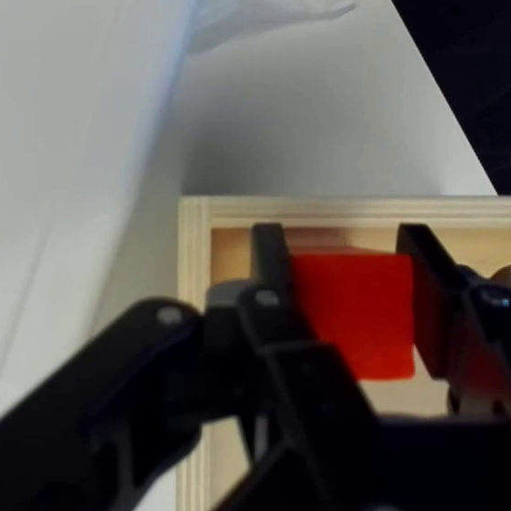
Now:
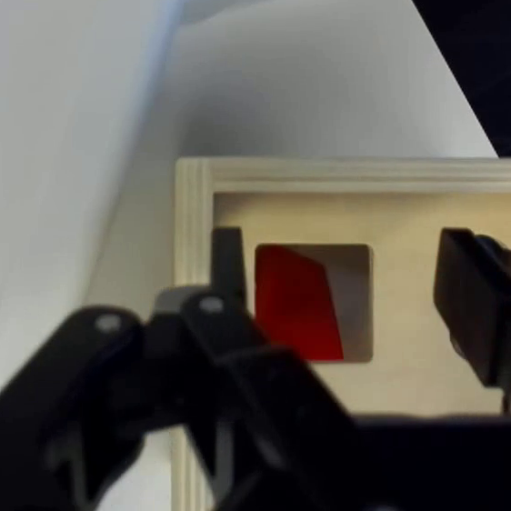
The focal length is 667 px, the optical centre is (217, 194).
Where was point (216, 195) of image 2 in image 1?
[214, 231]
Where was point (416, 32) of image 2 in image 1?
[412, 61]
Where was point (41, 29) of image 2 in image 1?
[57, 73]
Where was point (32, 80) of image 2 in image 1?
[48, 119]
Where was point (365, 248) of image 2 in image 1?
hidden
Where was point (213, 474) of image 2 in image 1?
on the gripper
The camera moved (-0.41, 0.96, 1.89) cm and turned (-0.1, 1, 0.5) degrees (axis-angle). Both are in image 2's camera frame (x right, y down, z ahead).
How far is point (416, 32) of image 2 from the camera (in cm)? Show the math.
In image 1: (412, 61)
Lens distortion: small
Without the rotation = (412, 61) rotated by (0.1, -1, -0.5) degrees = (398, 59)
Disparity in y = 59 - 32 = 27 px
Pixels from centre = 59 - 194 = -135 px
Depth = (focal length * move down - pixels from centre * move ahead) / disparity = (667 * 0.96 - (-135) * 1.89) / 27 = (640.32 - (-255.15)) / 27 = 895.47 / 27 = 33.2 cm
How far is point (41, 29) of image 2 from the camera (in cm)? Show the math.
In image 1: (57, 73)
Lens distortion: small
Without the rotation = (57, 73) rotated by (0.1, -1, -0.5) degrees = (44, 73)
Disparity in y = 73 - 29 = 44 px
Pixels from centre = 73 - 194 = -121 px
Depth = (focal length * move down - pixels from centre * move ahead) / disparity = (667 * 0.96 - (-121) * 1.89) / 44 = (640.32 - (-228.69)) / 44 = 869.01 / 44 = 19.8 cm
